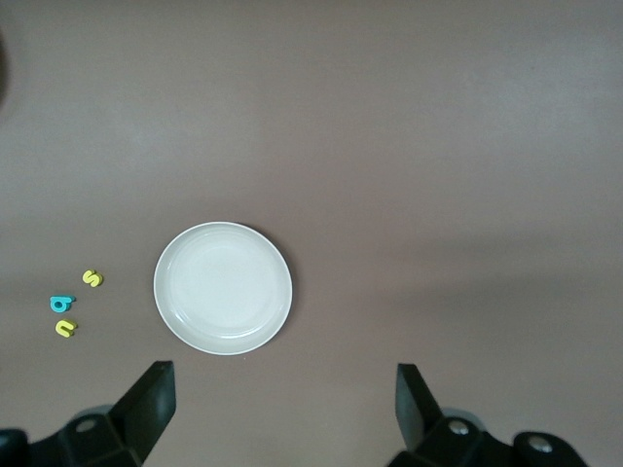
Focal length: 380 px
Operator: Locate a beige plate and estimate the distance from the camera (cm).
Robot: [222, 288], 56 centimeters
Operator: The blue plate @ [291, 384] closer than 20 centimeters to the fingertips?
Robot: No blue plate in this image
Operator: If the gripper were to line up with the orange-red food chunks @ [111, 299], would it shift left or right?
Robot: Not found
